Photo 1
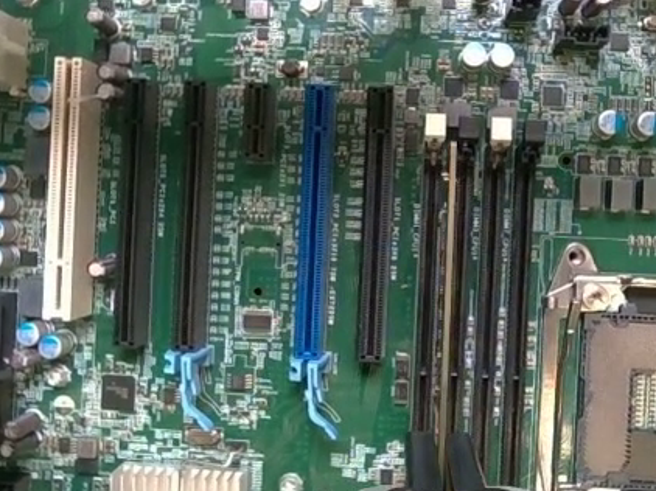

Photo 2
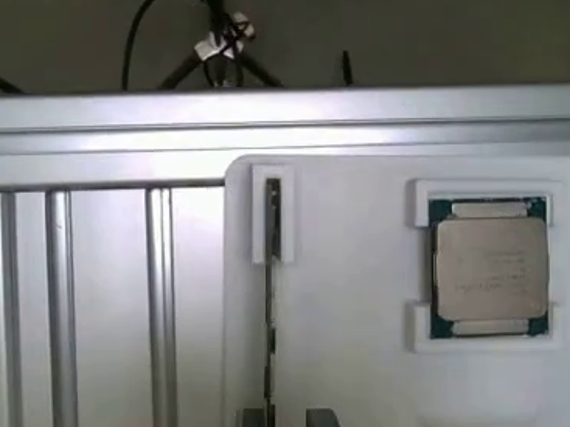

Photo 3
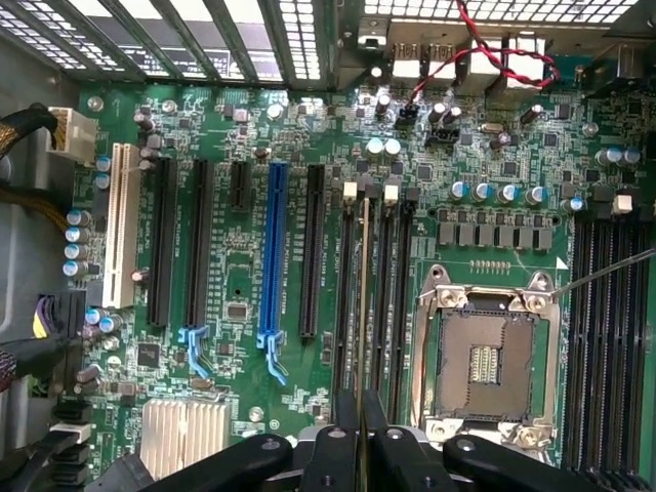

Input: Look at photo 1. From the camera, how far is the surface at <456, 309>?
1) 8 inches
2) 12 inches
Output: 1)
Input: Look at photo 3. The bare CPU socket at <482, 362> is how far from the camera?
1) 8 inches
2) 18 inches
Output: 1)
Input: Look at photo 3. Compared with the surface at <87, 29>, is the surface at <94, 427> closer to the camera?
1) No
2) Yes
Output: 1)
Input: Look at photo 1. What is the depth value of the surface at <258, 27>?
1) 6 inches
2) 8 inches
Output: 2)
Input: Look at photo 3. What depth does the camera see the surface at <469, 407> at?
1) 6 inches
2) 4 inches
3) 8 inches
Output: 3)
